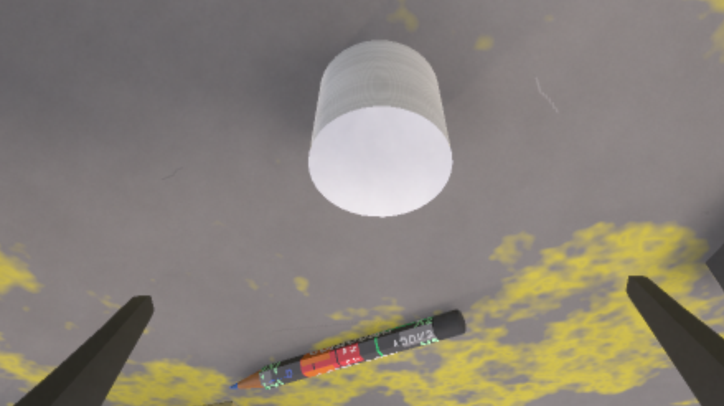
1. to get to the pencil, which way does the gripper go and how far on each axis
left by 0.5 inches, then down by 3.8 inches, then forward by 3.5 inches
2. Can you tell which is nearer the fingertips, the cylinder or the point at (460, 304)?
the cylinder
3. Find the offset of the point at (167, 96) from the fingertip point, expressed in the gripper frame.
left by 2.5 inches, then up by 1.2 inches, then forward by 2.1 inches
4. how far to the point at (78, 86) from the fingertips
4.3 inches
